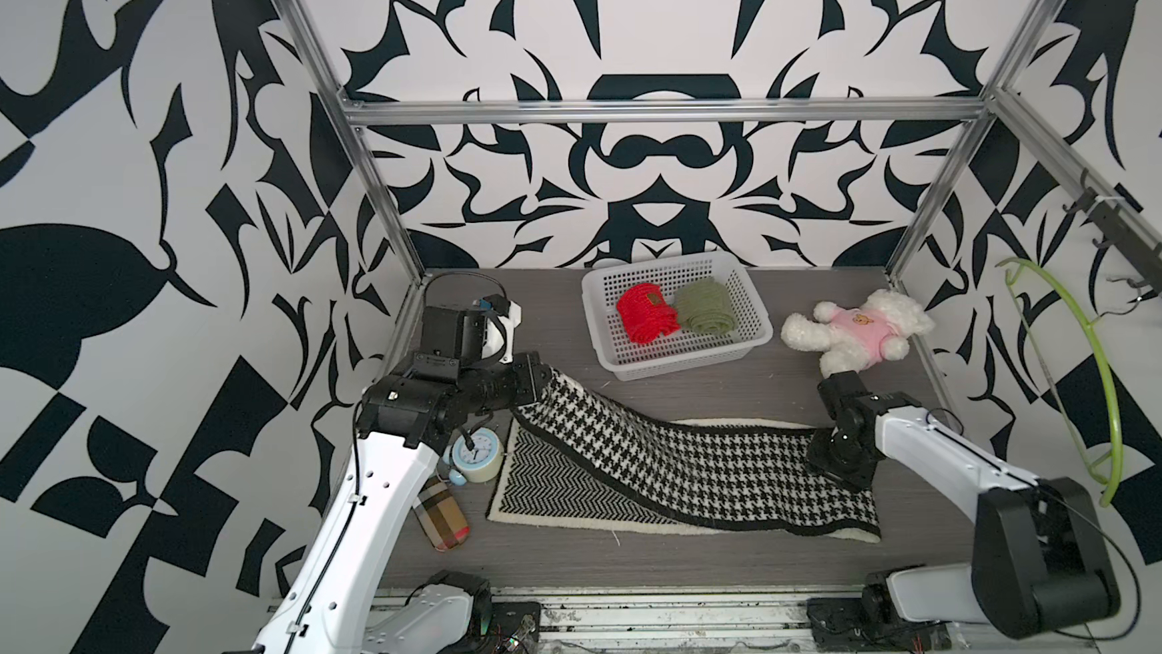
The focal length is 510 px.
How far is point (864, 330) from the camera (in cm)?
100.5
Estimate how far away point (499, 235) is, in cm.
118.5
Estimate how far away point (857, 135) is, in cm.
100.3
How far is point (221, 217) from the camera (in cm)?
67.2
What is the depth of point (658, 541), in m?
0.837
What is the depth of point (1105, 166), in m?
0.721
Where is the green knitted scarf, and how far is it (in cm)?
(706, 306), 106.1 cm
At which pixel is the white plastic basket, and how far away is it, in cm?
(684, 348), 107.7 cm
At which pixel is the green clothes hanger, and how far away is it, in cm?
(1095, 465), 68.3 cm
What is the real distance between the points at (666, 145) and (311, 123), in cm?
63.8
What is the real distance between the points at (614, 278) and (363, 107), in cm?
56.8
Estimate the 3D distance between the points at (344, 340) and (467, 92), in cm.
52.8
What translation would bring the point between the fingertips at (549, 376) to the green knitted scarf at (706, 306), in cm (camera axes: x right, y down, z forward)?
27.1, -11.1, 33.1
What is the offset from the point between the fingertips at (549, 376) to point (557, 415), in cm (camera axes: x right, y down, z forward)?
0.9, 6.0, 2.4
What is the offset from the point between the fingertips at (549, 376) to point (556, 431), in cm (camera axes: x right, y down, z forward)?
0.6, 8.6, 3.2
